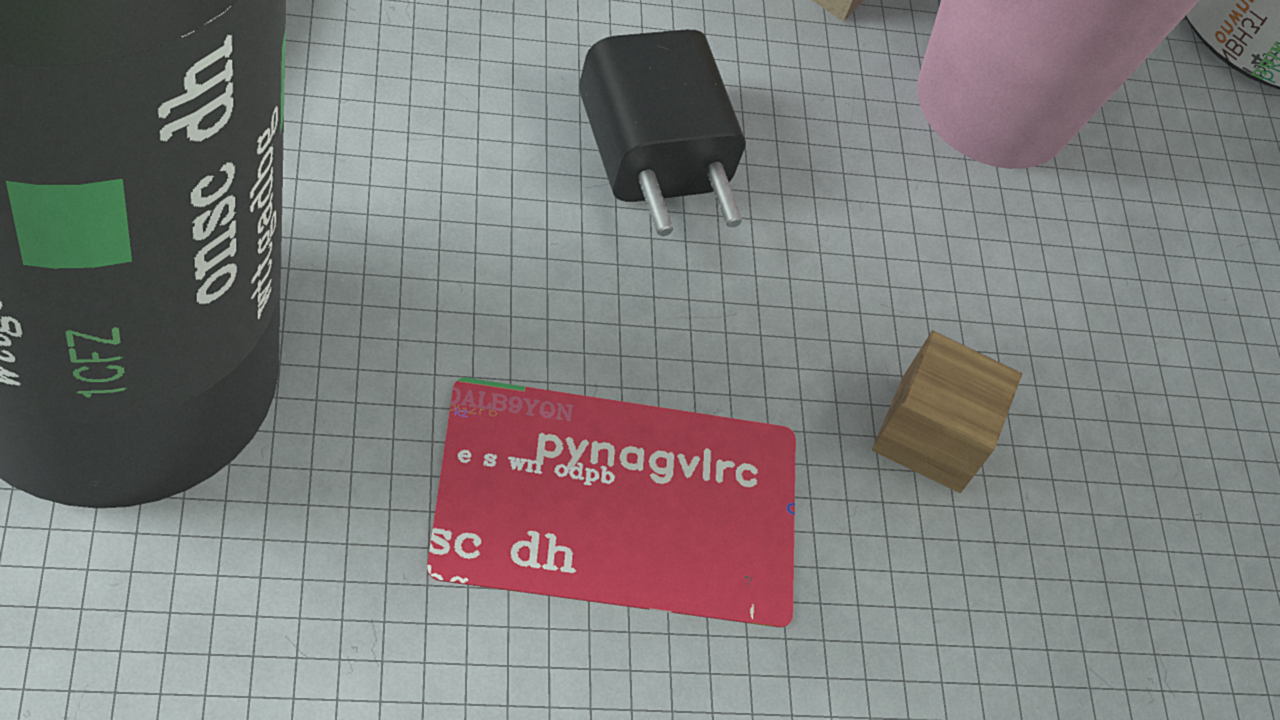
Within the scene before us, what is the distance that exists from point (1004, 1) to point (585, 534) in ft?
0.56

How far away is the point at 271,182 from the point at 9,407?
0.07m

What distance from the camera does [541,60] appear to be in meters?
0.47

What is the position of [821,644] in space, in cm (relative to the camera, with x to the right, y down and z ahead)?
(4.2, 6.6, 39.3)

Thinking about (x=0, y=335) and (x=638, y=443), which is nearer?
(x=0, y=335)

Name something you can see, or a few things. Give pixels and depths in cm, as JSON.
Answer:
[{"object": "card", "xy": [616, 504], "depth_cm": 40.1}, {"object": "cube", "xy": [947, 412], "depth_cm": 40.4}]

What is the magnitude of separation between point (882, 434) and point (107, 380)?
18.5 centimetres

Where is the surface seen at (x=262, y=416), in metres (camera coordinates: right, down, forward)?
(-0.088, 0.013, 0.393)

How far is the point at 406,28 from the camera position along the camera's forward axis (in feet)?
1.53

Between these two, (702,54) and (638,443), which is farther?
(702,54)

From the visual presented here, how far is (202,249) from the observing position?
31.0cm

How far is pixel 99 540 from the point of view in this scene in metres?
0.37

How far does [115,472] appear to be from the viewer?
1.193ft

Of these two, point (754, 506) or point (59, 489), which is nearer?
point (59, 489)

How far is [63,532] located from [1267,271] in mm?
331

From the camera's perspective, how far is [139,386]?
336mm

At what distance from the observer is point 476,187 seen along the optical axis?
44.3cm

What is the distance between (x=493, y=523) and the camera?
0.39 m
